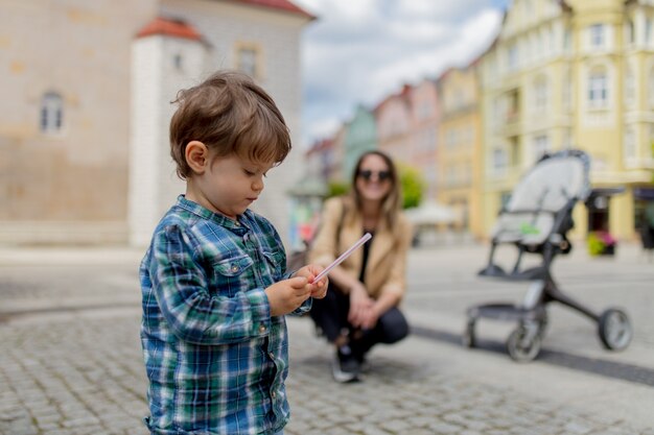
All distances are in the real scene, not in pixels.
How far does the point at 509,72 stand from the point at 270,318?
37140mm

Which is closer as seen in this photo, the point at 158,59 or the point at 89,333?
the point at 89,333

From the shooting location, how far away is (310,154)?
78750mm

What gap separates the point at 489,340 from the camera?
209 inches

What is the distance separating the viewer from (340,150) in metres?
66.6

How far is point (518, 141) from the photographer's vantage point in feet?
118

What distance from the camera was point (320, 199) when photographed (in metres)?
21.2

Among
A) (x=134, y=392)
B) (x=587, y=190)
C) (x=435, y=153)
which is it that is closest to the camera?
(x=134, y=392)

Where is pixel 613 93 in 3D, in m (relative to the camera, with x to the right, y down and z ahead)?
(12.73, -5.52, 28.00)

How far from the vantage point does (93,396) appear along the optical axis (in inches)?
136

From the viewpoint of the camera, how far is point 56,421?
303 centimetres

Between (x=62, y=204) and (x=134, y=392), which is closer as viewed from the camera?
(x=134, y=392)

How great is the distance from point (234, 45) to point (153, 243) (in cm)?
2336

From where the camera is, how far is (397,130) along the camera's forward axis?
5312 cm

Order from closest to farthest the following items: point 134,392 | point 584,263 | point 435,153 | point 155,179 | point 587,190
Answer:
point 134,392 → point 587,190 → point 584,263 → point 155,179 → point 435,153

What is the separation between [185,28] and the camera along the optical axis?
22188 millimetres

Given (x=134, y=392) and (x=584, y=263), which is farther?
(x=584, y=263)

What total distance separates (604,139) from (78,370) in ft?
94.4

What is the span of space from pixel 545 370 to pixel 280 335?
3002 millimetres

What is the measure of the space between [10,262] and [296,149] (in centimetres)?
1262

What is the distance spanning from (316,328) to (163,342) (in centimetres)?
283

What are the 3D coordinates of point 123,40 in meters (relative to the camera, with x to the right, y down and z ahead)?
(-7.12, -6.22, 22.09)

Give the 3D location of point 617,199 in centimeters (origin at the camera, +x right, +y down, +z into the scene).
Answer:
(1404, -86, 3042)
